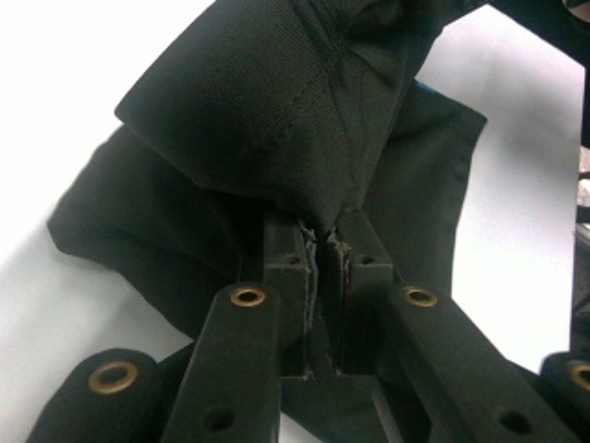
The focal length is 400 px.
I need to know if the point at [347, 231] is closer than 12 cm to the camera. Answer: yes
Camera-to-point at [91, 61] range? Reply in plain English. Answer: Around 19.4 cm.
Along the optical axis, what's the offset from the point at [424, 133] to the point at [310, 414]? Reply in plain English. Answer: Around -7.7 cm, I think.
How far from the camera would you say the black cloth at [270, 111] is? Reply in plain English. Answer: Looks like 9.5 cm.
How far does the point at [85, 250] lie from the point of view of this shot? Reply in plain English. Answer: Its depth is about 14.7 cm.
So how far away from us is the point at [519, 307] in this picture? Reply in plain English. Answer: About 21.3 cm.
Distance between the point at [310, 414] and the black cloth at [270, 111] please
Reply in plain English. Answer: I'd say 10.8 cm.
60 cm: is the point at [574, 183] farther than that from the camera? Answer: no
